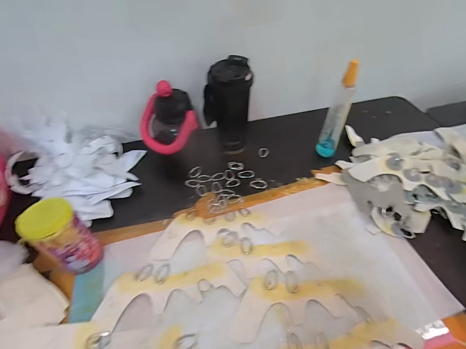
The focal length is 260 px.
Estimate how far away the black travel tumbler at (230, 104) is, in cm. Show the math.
Edges: (237, 55), (225, 152)
Actual size ≈ 20.6 cm
Size in the image = √((237 − 225)² + (152 − 55)²) = 98 px
Distance from the camera = focal length × actual size / size in the image = 260 × 20.6 / 98 = 54.7 cm
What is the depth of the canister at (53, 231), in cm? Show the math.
Edges: (32, 204), (86, 272)
Actual size ≈ 13.2 cm
Size in the image = √((86 − 32)² + (272 − 204)²) = 87 px
Distance from the camera = focal length × actual size / size in the image = 260 × 13.2 / 87 = 39.4 cm
